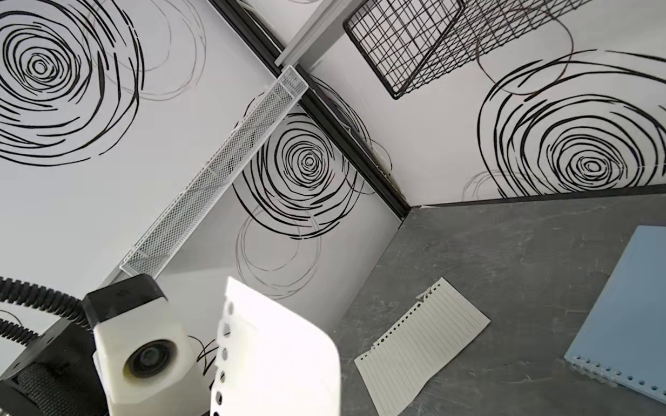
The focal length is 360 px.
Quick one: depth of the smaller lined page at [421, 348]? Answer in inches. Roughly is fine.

Approximately 21 in.

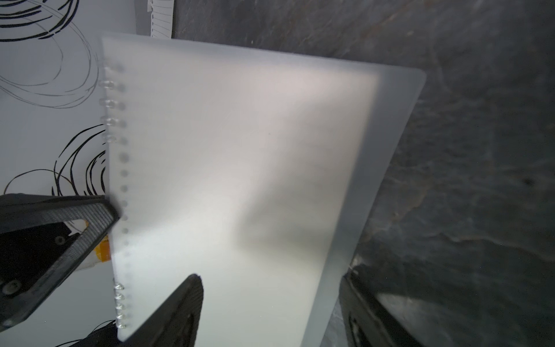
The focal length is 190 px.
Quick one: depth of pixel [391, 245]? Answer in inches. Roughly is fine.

Approximately 3 in.

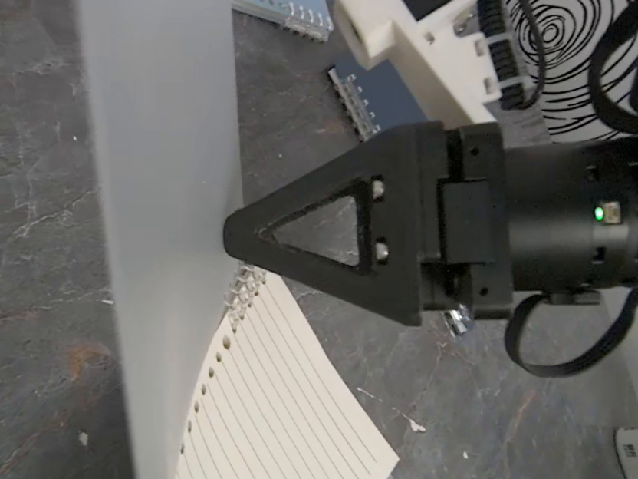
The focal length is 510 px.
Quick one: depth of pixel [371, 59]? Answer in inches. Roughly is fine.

Approximately 9 in.

